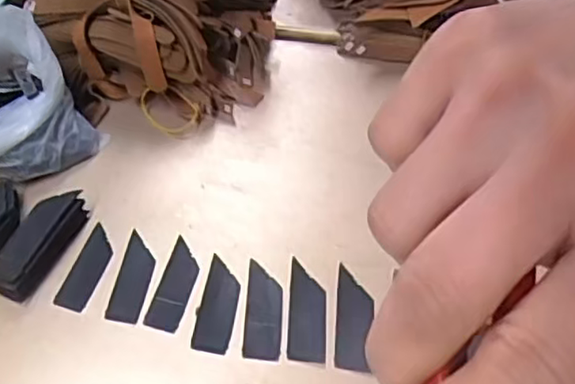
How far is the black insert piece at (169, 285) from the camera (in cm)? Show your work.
Edge pixels: (183, 239), (147, 326)
Actual span ≈ 6.4 cm
Apparent span = √((183 − 147)² + (326 − 239)²) = 94 px
Focal length ≈ 640 px
Distance from the camera = focal length × actual span ÷ apparent span = 640 × 6.4 ÷ 94 = 43.6 cm
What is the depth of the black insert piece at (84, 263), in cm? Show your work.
Edge pixels: (101, 225), (57, 306)
Actual span ≈ 6.5 cm
Apparent span = √((101 − 57)² + (306 − 225)²) = 92 px
Distance from the camera = focal length × actual span ÷ apparent span = 640 × 6.5 ÷ 92 = 45.2 cm
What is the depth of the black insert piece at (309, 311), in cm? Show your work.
Edge pixels: (297, 260), (293, 361)
Actual span ≈ 6.4 cm
Apparent span = √((297 − 293)² + (361 − 260)²) = 101 px
Distance from the camera = focal length × actual span ÷ apparent span = 640 × 6.4 ÷ 101 = 40.6 cm
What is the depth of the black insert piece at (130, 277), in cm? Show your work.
Edge pixels: (139, 235), (110, 320)
Actual span ≈ 6.2 cm
Apparent span = √((139 − 110)² + (320 − 235)²) = 90 px
Distance from the camera = focal length × actual span ÷ apparent span = 640 × 6.2 ÷ 90 = 44.1 cm
